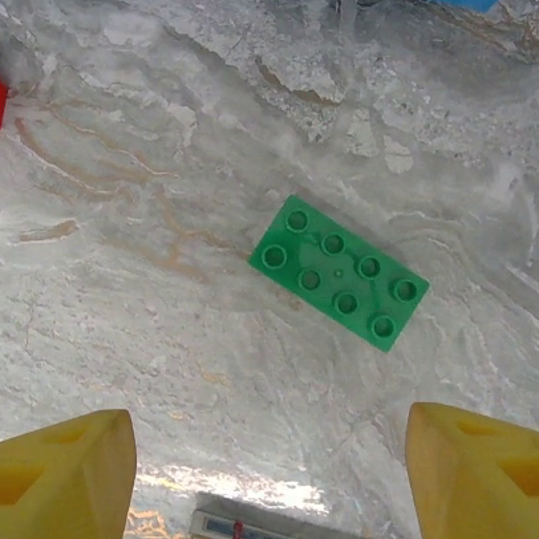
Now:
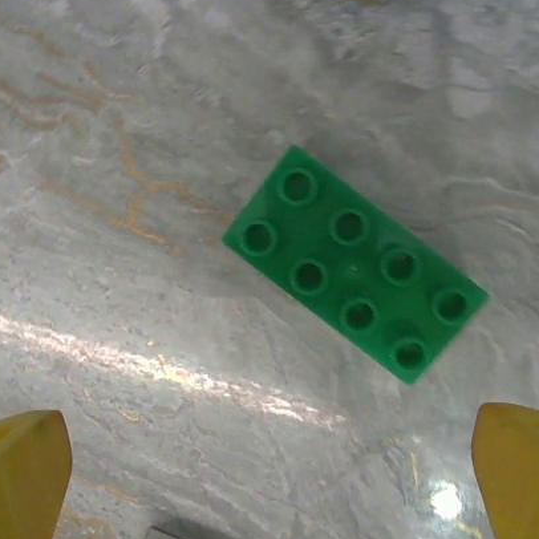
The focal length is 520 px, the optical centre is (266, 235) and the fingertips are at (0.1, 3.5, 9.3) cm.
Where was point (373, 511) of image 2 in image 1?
[370, 468]
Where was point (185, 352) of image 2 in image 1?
[217, 357]
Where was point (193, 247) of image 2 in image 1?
[219, 276]
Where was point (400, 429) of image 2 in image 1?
[382, 399]
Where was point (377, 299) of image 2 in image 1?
[357, 291]
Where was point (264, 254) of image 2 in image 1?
[279, 267]
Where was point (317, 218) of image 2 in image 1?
[313, 240]
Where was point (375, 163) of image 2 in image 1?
[342, 207]
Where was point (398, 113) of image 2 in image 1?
[354, 173]
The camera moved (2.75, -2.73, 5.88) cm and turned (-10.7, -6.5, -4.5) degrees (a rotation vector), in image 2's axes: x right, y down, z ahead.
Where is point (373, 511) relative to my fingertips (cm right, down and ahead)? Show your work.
Same point in image 1: (370, 468)
Lens distortion: small
With the camera's turn undone = (370, 468) rotated by (10.7, 6.5, 4.5) degrees = (410, 373)
Disparity in y = 373 - 511 = -138 px
Pixels from centre = 373 - 235 = 138 px
Depth = (focal length * move down - pixels from centre * move ahead) / disparity = (520 * (-2.73) - 138 * 5.88) / (-138) = (-1419.6 - 811.44) / (-138) = -2231.04 / (-138) = 16.2 cm
Right of the camera = (x - centre x) * depth / focal length = (373 - 266) * 16.2 / 520 = 3.3 cm
Down from the camera = (y - centre y) * depth / focal length = (511 - 235) * 16.2 / 520 = 8.6 cm
From the fingertips = (right, down, depth) - fingertips = (3.3, 8.6, 16.2) - (0.1, 3.5, 9.3) = (3.2, 5.1, 6.9) cm
If I closed now, would that point be between the fingertips? no
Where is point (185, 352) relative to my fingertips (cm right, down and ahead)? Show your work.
Same point in image 1: (217, 357)
Lens distortion: small
With the camera's turn undone = (217, 357) rotated by (10.7, 6.5, 4.5) degrees = (271, 256)
Disparity in y = 256 - 352 = -96 px
Pixels from centre = 256 - 235 = 21 px
Depth = (focal length * move down - pixels from centre * move ahead) / disparity = (520 * (-2.73) - 21 * 5.88) / (-96) = (-1419.6 - 123.48) / (-96) = -1543.08 / (-96) = 16.1 cm
Right of the camera = (x - centre x) * depth / focal length = (185 - 266) * 16.1 / 520 = -2.5 cm
Down from the camera = (y - centre y) * depth / focal length = (352 - 235) * 16.1 / 520 = 3.6 cm
From the fingertips = (right, down, depth) - fingertips = (-2.5, 3.6, 16.1) - (0.1, 3.5, 9.3) = (-2.6, 0.1, 6.8) cm
If I closed now, would that point be between the fingertips? no
